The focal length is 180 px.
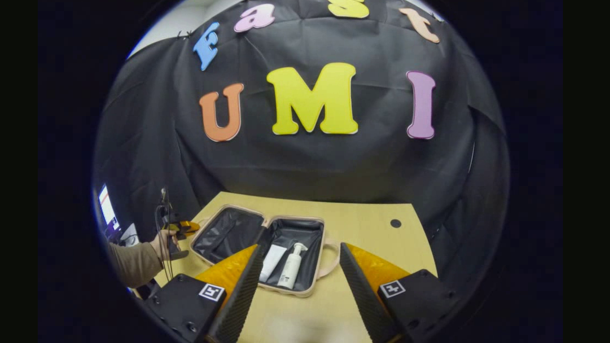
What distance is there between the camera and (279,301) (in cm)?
40.1

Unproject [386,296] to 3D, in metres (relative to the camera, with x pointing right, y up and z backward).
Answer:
(0.042, -0.069, -0.061)

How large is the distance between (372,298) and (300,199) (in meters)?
0.851

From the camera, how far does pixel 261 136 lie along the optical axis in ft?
2.624

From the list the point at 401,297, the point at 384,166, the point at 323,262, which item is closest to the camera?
the point at 401,297

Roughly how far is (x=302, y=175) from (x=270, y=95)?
0.436 metres

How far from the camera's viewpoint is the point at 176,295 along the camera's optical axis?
51mm

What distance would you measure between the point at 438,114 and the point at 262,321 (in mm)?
1059

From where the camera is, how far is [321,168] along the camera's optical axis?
31.51 inches

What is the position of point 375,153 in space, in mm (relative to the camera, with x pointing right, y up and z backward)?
(291, 91, -708)

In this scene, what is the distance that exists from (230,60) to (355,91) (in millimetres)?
606

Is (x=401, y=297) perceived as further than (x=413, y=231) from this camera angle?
No

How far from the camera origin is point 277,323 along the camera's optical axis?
0.321 m

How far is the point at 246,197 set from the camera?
0.969 m

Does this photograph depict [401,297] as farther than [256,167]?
No

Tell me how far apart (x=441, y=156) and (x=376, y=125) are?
0.354 meters

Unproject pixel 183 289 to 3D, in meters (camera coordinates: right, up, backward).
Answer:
(-0.064, -0.068, -0.057)

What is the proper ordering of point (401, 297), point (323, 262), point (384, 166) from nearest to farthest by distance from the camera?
point (401, 297)
point (323, 262)
point (384, 166)

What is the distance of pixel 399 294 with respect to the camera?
0.197 ft

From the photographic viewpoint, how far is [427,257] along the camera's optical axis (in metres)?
0.471

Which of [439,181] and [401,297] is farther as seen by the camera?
[439,181]

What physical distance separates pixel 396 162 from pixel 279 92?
1.957 ft

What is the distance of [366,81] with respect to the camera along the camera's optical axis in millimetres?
590
